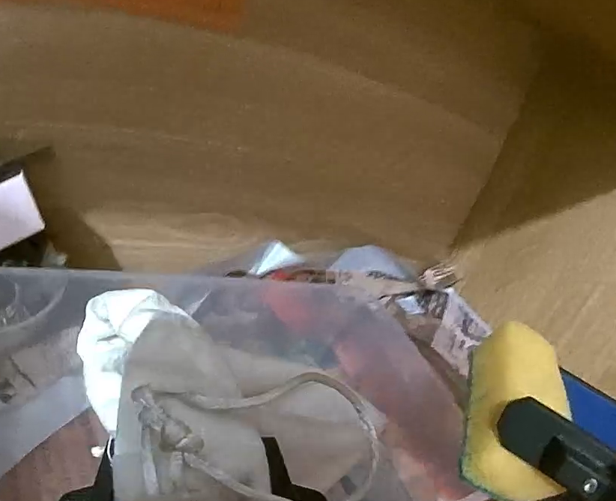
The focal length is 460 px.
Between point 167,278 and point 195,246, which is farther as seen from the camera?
point 195,246

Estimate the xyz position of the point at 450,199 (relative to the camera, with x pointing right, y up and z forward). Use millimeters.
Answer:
(154, 58, 479)

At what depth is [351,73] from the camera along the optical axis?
34.2 centimetres

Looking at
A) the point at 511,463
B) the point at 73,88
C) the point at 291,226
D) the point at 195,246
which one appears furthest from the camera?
the point at 291,226

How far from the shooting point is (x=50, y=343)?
22.4 cm

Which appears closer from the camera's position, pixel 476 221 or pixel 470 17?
pixel 470 17

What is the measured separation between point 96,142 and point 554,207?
1.350ft

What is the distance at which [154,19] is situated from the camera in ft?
0.825

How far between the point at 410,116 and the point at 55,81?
0.284m

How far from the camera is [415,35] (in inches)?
13.62

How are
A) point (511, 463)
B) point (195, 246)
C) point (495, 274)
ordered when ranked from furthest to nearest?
point (495, 274)
point (195, 246)
point (511, 463)

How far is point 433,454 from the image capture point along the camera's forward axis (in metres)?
0.251

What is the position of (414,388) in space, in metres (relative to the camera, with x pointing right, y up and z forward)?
(0.068, -0.081, 0.272)

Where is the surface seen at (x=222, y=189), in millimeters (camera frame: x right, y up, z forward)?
(-63, 47, 348)

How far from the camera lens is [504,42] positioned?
38.8cm

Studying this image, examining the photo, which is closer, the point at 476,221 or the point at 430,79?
the point at 430,79

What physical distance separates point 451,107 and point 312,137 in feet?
0.488

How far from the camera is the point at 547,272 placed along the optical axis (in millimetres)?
420

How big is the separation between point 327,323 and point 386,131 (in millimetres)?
177

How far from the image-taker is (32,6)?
0.680 ft

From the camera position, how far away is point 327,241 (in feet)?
1.417

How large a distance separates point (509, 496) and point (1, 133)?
322 millimetres

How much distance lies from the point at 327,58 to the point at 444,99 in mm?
132
